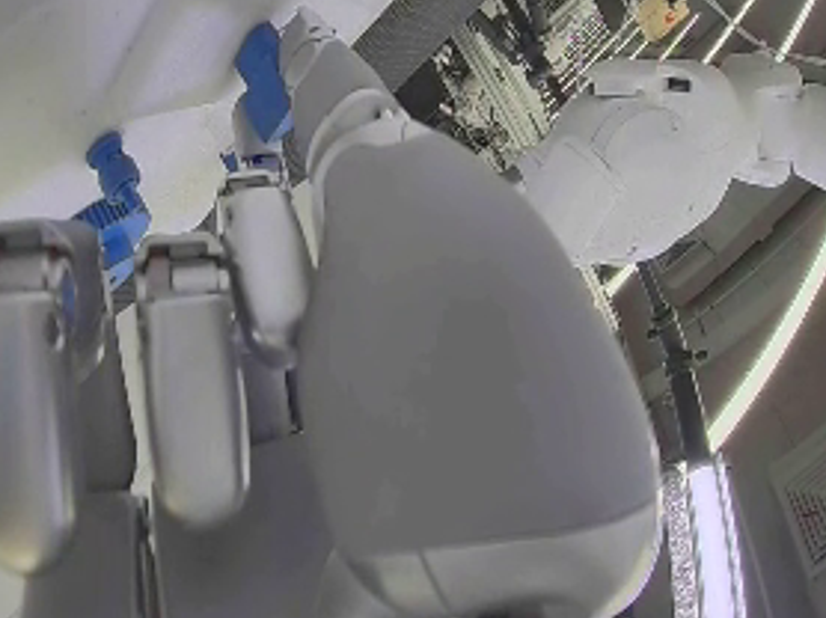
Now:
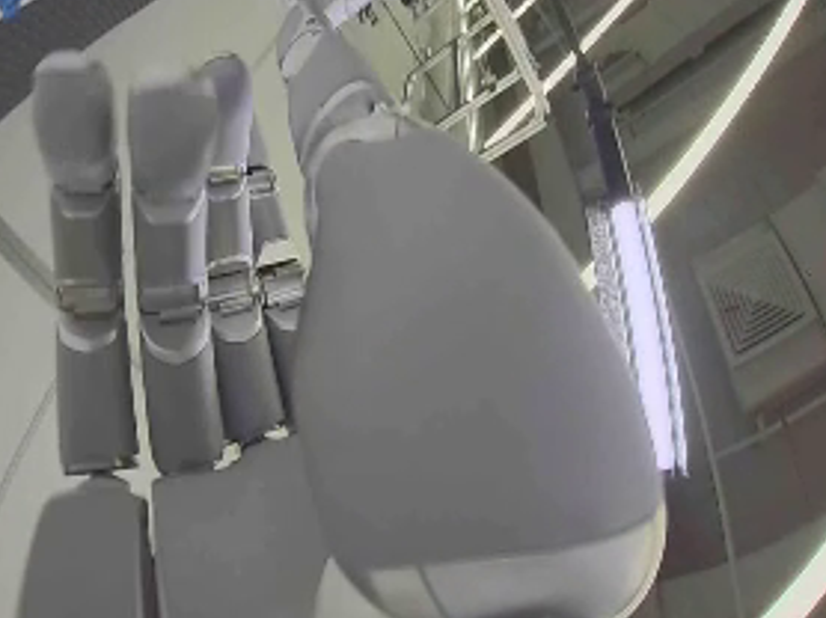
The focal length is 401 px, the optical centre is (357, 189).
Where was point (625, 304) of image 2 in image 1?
[698, 577]
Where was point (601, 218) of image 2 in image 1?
[678, 480]
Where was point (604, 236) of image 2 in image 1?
[679, 502]
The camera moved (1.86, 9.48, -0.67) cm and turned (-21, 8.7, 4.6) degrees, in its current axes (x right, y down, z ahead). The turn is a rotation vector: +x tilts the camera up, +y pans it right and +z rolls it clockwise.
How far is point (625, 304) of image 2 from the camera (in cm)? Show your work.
Same point in image 1: (698, 577)
Lens distortion: too large to triangulate
Depth by eye ≈ 55.2 cm
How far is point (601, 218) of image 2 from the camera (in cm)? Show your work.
Same point in image 1: (678, 480)
Lens distortion: too large to triangulate
Depth by eye ≈ 62.4 cm
